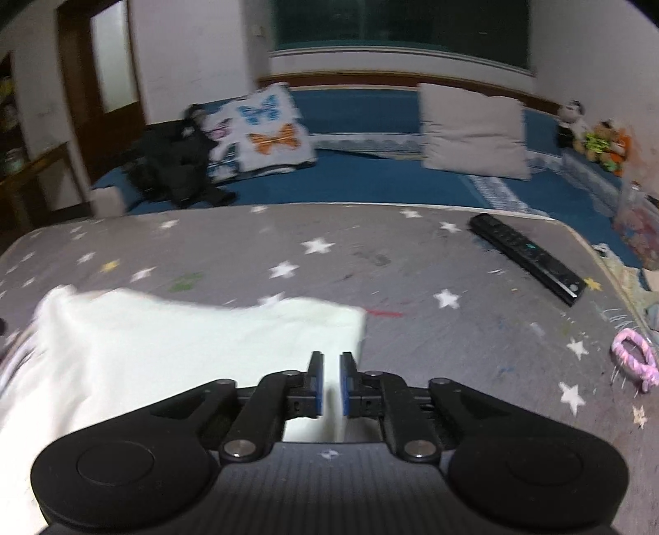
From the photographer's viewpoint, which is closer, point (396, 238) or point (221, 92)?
point (396, 238)

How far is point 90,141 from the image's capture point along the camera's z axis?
5.886 ft

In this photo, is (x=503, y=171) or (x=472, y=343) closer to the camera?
(x=472, y=343)

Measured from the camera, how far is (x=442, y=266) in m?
0.29

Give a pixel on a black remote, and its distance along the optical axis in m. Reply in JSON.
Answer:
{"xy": [526, 257], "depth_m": 0.280}

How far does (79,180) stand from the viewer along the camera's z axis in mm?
1929

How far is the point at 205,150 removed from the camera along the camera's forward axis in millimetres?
1250

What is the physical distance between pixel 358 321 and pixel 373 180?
45.76 inches

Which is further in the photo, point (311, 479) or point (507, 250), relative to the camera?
point (507, 250)

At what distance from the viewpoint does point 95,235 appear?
1.314 ft

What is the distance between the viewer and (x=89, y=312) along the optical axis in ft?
0.86

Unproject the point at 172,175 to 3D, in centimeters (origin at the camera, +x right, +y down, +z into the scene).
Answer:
(-67.9, -47.3, 113.8)

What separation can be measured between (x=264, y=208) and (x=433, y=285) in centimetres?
25.0

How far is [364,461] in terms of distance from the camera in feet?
0.17

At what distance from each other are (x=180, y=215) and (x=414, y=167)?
4.157 feet

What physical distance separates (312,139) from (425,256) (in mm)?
1442

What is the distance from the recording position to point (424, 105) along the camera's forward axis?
130.3 cm

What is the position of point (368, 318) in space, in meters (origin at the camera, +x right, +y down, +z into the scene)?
(0.031, 0.027, 0.246)
